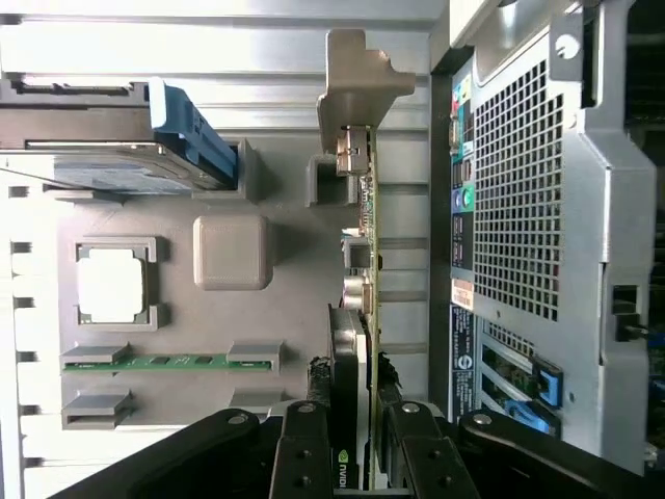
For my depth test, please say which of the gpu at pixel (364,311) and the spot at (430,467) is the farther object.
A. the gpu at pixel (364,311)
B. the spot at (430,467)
A

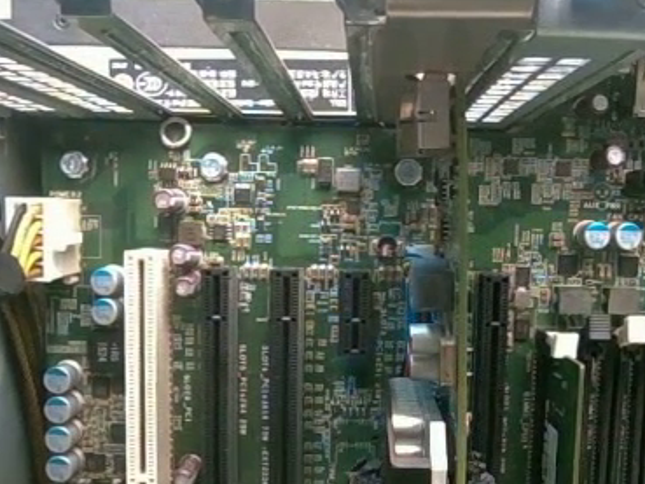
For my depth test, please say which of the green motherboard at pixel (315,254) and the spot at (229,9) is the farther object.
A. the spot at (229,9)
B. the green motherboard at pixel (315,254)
B

